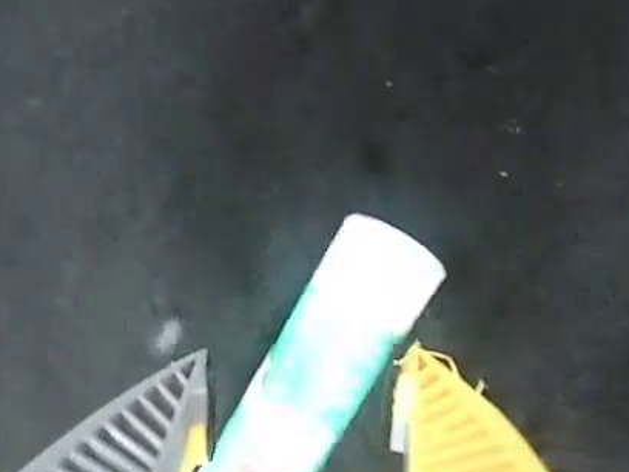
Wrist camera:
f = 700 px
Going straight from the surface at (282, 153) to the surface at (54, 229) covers 6 cm.
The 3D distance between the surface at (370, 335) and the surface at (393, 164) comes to 4 cm.
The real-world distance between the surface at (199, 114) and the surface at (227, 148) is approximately 1 cm.
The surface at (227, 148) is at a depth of 15 cm.
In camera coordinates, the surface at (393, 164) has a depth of 15 cm.
